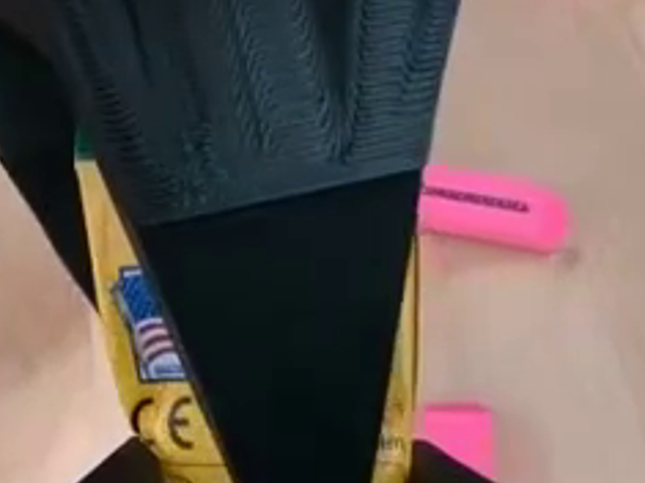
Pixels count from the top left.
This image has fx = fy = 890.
Please compare the surface at (564, 89) and the surface at (308, 89) and say which is nearer to the camera.
The surface at (308, 89)
What is the depth value of the surface at (388, 311) in centimetres?
8.8 cm
How far do you reckon the surface at (308, 89) is from the surface at (547, 193) in centimetres?
26.2 cm
So how far is the surface at (292, 144) from the surface at (564, 89) in centimetres?
30.1 cm
How far from the camera would you say the surface at (547, 193) is in centimetres?
33.3 cm
In terms of distance from the camera, by what margin does the surface at (465, 349) exceed the surface at (256, 275) in centimetres?
23.5 cm
How far away does the surface at (292, 144) sit from the point where this was shot in centimetres?
8.3 cm
How far off is the surface at (465, 349) from the surface at (256, 275) in centimetres?
24.4 cm
